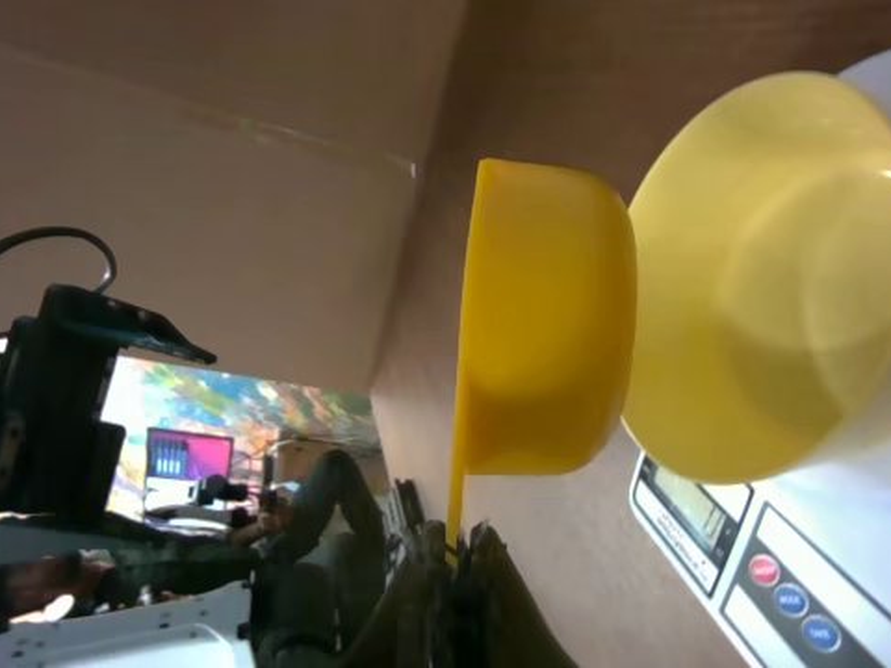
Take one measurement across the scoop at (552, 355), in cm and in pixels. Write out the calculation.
Actual size ≈ 3.0 cm
Edge pixels: (460, 350), (630, 361)
Apparent size = √((630 − 460)² + (361 − 350)²) = 170 px
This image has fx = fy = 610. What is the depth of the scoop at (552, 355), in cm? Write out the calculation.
Depth = focal length × actual size / apparent size = 610 × 3.0 / 170 = 10.8 cm
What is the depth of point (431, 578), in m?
0.07
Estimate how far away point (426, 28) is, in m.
0.86
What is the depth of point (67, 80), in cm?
80.2
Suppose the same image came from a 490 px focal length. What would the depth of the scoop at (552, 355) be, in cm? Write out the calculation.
Depth = focal length × actual size / apparent size = 490 × 3.0 / 170 = 8.6 cm
